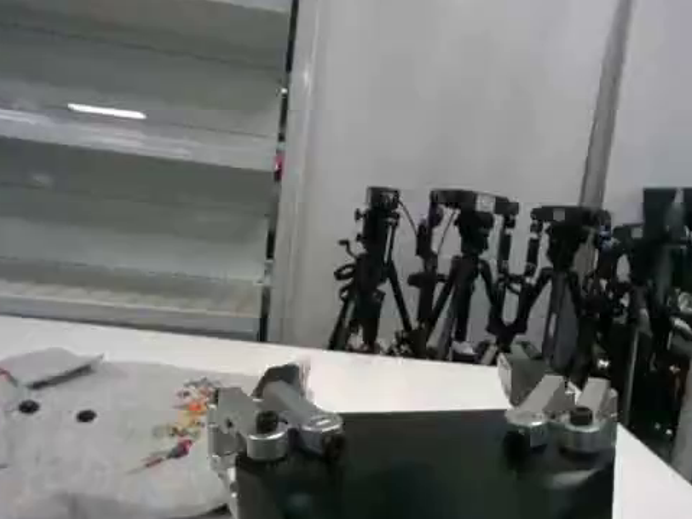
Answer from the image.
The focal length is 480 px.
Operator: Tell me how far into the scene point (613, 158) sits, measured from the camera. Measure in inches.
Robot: It's roughly 68.0 in from the lens.
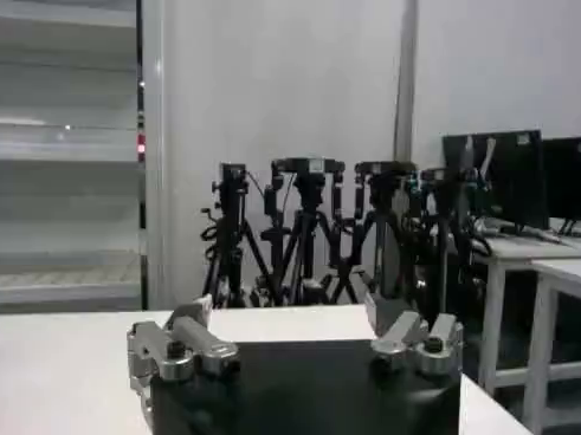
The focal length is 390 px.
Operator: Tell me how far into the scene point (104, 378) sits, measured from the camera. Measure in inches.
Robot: It's roughly 19.4 in from the lens.
